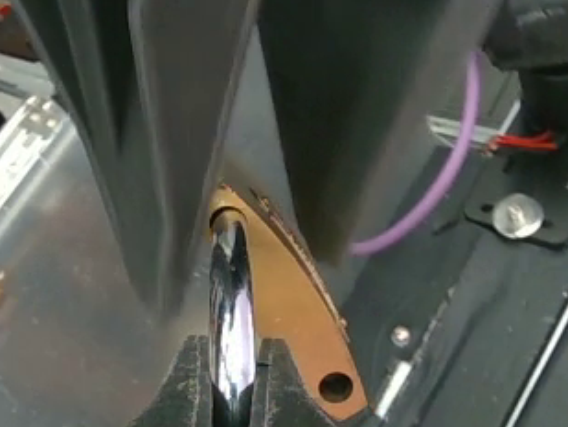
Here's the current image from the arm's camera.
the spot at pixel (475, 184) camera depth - 468 mm
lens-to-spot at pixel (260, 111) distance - 594 mm
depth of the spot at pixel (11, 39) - 838 mm
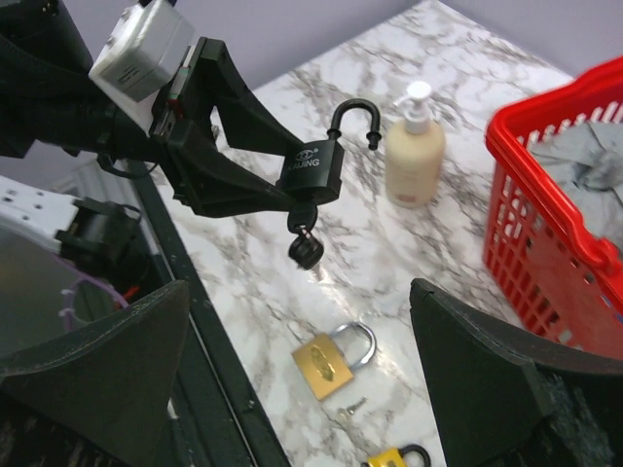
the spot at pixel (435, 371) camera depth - 117 mm
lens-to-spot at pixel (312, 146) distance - 316 mm
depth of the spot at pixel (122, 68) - 192 mm
